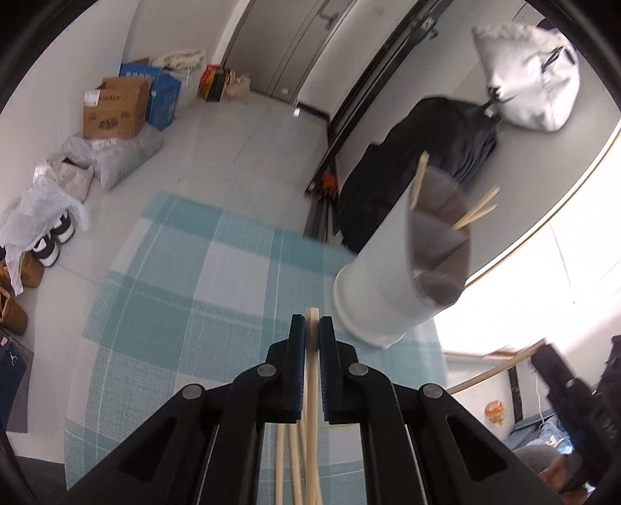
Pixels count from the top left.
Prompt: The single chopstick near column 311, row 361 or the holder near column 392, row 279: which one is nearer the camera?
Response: single chopstick

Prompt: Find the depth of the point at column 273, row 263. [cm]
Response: 27.6

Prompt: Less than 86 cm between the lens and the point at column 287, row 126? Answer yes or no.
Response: no

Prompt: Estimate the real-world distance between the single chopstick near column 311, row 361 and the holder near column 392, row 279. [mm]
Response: 116

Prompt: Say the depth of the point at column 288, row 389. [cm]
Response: 7.3

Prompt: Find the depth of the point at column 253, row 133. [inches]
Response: 51.2

